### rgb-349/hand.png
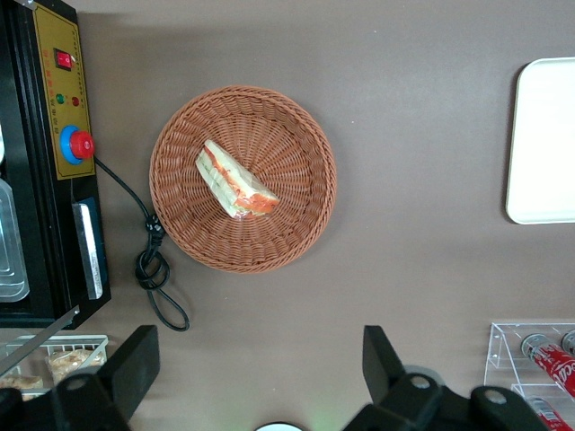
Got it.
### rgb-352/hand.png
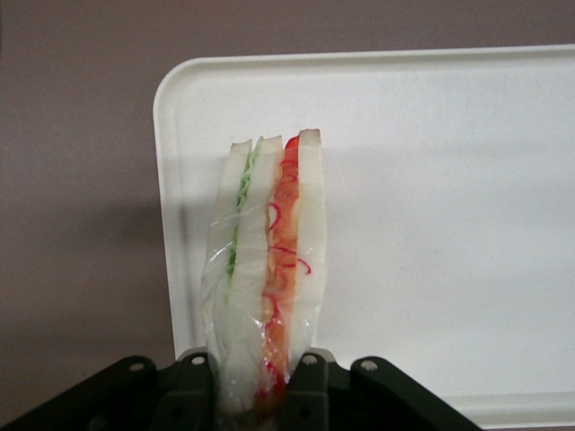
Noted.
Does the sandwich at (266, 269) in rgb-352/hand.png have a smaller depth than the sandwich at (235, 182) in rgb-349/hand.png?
yes

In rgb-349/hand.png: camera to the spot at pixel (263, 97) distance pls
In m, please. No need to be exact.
approx. 0.51 metres

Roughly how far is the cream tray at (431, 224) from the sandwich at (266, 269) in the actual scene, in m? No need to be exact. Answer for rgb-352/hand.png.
approx. 0.16 metres

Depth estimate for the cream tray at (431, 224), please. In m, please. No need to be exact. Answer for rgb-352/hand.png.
approx. 0.24 metres

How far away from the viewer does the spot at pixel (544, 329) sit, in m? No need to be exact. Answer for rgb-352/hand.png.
approx. 0.26 metres

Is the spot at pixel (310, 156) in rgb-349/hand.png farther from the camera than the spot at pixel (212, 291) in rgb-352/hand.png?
yes

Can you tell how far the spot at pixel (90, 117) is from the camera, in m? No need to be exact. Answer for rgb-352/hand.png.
approx. 0.23 metres

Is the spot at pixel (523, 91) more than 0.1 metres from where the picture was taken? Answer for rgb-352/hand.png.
yes

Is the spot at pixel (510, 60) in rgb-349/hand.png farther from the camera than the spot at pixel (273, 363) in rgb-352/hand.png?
yes

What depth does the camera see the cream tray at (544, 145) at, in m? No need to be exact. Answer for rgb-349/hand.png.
approx. 0.57 metres

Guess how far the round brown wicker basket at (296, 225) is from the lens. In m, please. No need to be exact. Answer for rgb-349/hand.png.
approx. 0.59 metres

